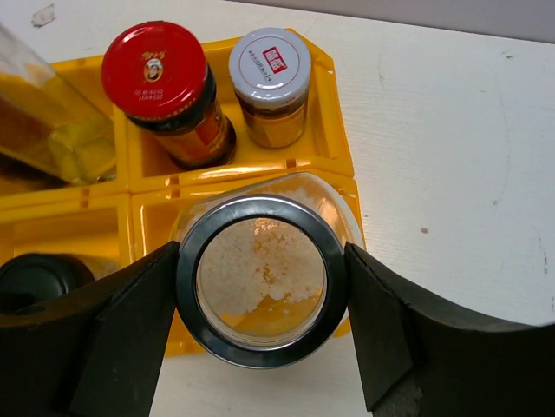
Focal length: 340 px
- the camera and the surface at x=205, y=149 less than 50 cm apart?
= yes
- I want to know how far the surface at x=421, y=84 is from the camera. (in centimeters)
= 34.6
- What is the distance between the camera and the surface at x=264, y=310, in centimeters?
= 13.4
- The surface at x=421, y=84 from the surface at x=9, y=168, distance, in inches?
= 15.3
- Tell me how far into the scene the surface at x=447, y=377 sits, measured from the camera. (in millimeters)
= 61
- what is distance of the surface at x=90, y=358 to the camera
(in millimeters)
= 76
